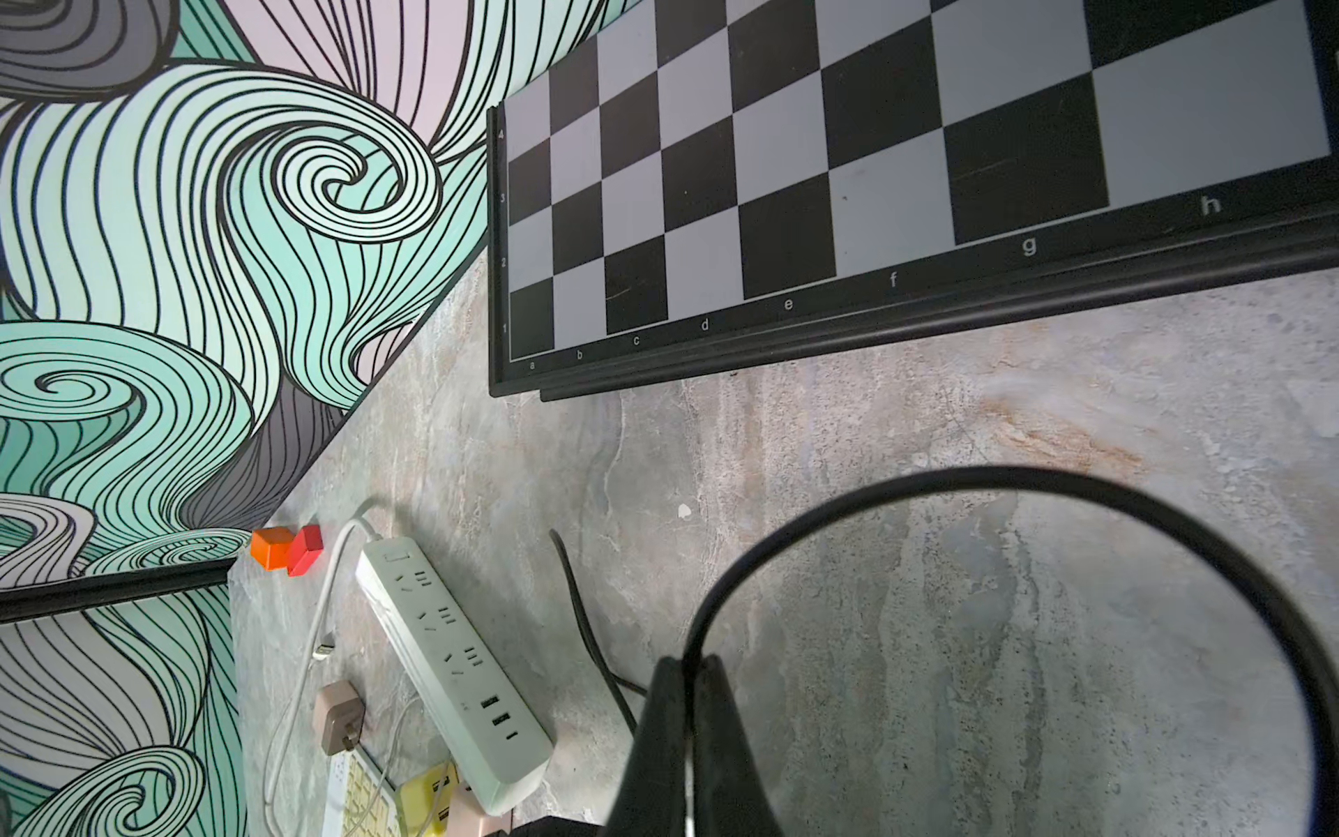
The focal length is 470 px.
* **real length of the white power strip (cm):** 21.7
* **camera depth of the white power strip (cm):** 29.8
